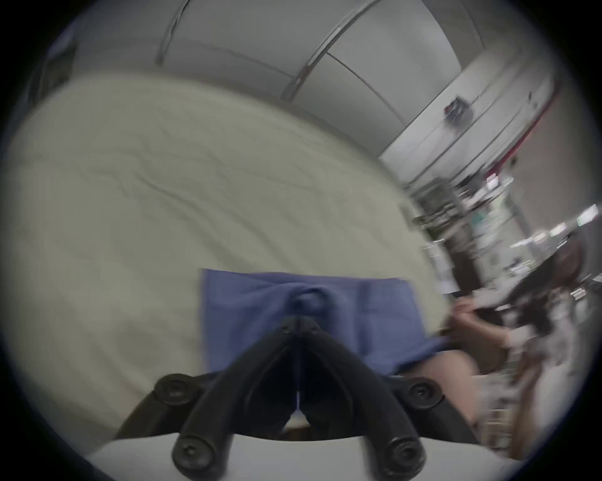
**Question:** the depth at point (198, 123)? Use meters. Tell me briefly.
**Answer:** Relative to the camera, point (198, 123) sits at a depth of 0.32 m.

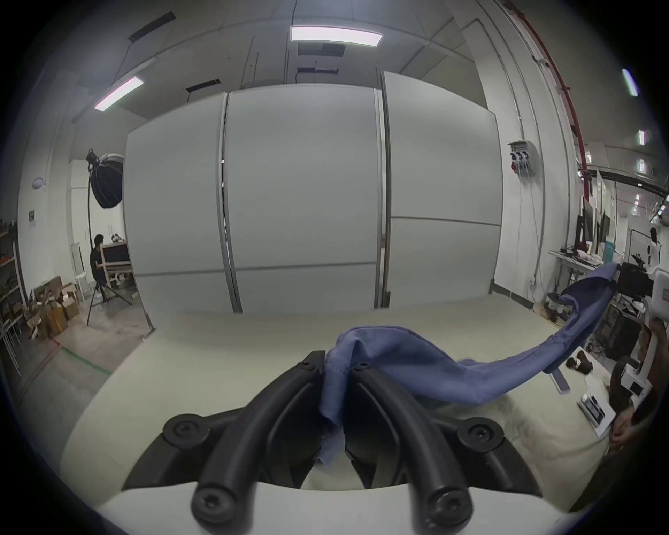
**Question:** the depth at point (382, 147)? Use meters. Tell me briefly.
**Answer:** Relative to the camera, point (382, 147) sits at a depth of 1.09 m.

